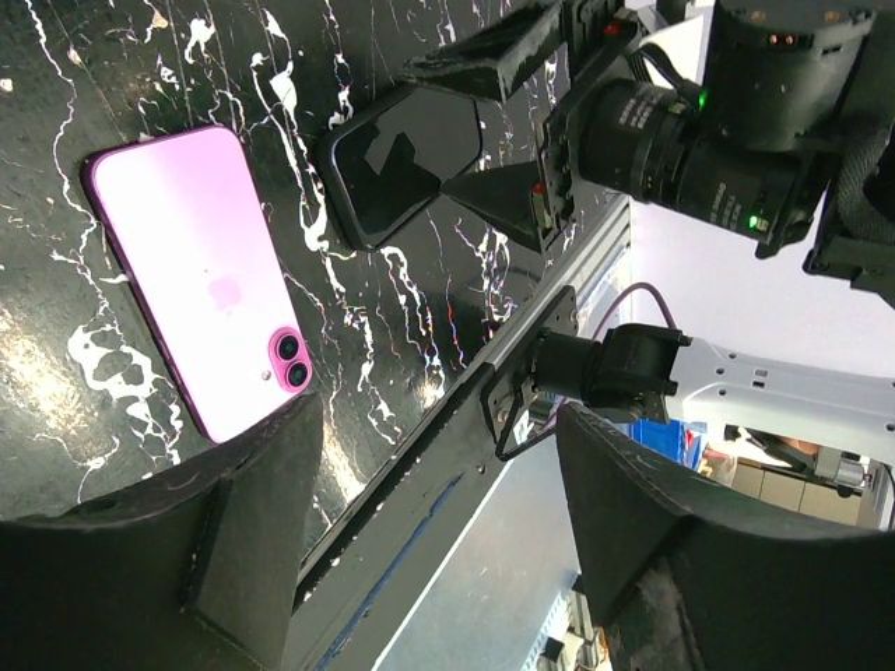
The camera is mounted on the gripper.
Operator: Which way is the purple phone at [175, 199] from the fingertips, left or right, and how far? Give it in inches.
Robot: Left: 4.7 in
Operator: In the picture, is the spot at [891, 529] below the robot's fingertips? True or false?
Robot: True
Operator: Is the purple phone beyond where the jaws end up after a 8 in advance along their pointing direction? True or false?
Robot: False
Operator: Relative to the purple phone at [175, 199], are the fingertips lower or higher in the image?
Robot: Lower
